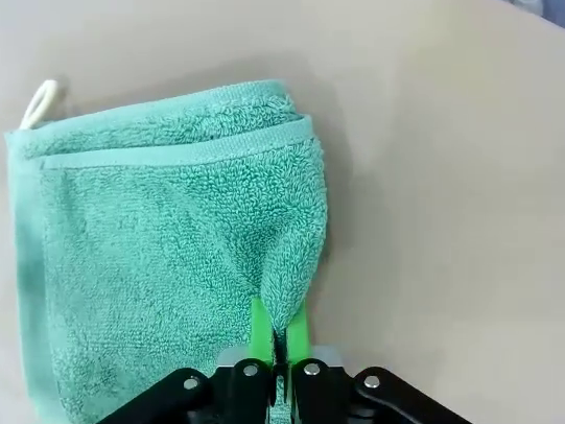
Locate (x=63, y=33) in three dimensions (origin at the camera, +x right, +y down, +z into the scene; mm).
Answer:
(-122, -102, 172)

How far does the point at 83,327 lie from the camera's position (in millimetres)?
152

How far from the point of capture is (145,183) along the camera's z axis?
0.469ft

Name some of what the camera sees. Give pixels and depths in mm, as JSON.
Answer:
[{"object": "green towel", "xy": [164, 246], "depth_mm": 148}]

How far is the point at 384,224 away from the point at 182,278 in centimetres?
8.7

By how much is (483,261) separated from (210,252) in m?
0.116

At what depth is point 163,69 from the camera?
0.536 ft

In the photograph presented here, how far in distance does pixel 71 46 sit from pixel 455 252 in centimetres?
22.0

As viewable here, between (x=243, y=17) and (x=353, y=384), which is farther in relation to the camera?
(x=243, y=17)

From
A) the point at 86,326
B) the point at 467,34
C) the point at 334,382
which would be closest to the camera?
the point at 334,382

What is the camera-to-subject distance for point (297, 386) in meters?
0.093

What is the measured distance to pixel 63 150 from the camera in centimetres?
15.0

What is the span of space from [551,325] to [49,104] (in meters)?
0.292

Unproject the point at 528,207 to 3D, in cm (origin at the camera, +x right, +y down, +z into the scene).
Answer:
(10.6, -0.3, 13.9)

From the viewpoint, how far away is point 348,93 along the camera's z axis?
14.8 centimetres

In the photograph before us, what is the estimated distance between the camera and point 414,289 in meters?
0.160

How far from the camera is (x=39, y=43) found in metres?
0.177

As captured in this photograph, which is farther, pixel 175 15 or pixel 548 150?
pixel 175 15
